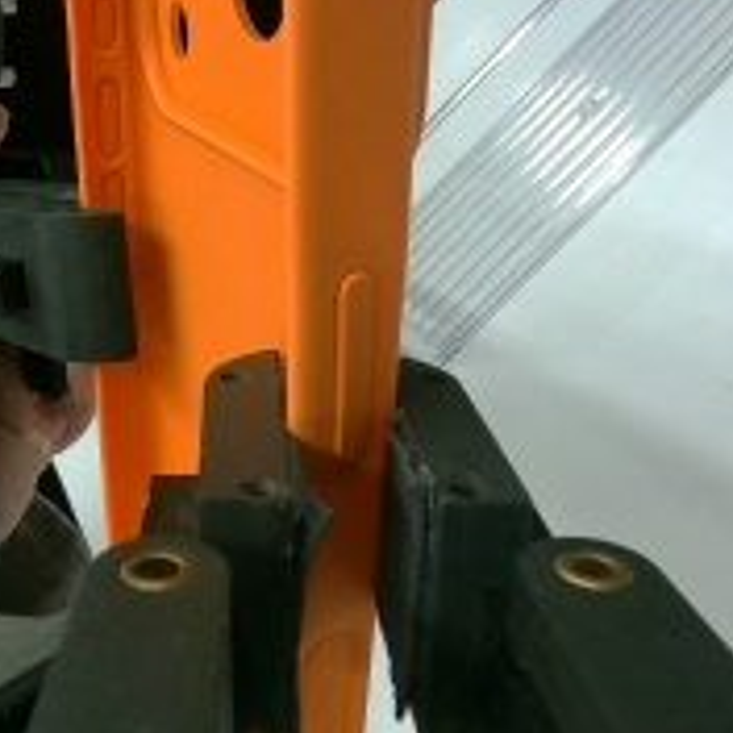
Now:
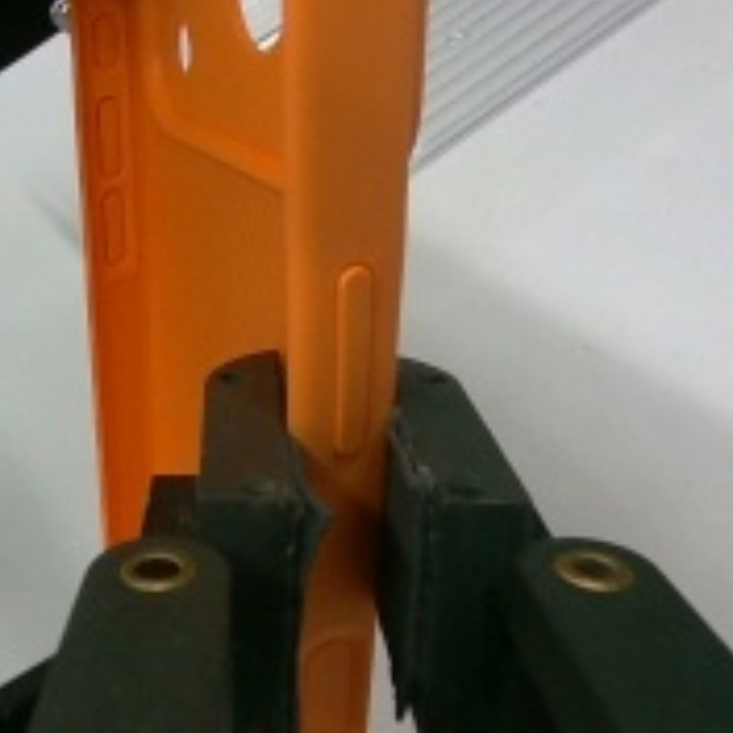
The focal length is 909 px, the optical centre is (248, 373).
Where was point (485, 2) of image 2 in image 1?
[615, 66]
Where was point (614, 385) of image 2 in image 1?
out of view
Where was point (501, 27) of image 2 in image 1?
[631, 87]
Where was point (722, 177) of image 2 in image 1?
out of view
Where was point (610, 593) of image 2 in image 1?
on the gripper
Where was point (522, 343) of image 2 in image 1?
[663, 392]
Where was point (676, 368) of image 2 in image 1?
out of view
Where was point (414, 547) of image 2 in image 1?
on the gripper
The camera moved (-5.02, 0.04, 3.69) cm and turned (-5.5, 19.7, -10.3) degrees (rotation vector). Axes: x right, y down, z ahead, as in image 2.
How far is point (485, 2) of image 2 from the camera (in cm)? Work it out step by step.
Same point in image 1: (615, 66)
Lens distortion: small
Without the rotation = (615, 66) rotated by (5.5, -19.7, 10.3) degrees = (345, 36)
Parallax in x = 345 - 485 = -140 px
Pixels from centre = 345 - 248 = 97 px
Depth = (focal length * move right - pixels from centre * move ahead) / parallax = (909 * (-5.02) - 97 * 3.69) / (-140) = (-4563.18 - 357.93) / (-140) = -4921.11 / (-140) = 35.2 cm
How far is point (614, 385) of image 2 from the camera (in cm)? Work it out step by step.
Same point in image 1: out of view, so can't triangulate
Depth ~ 22.9 cm
